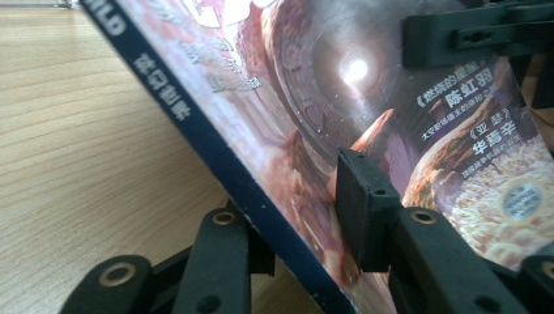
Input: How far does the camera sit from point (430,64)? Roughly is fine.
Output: 13 centimeters
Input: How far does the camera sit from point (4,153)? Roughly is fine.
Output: 13 centimeters
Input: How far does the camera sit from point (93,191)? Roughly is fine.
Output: 13 centimeters
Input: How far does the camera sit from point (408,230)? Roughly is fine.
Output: 6 centimeters
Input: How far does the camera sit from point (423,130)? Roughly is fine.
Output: 16 centimeters
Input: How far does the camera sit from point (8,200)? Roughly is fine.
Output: 12 centimeters
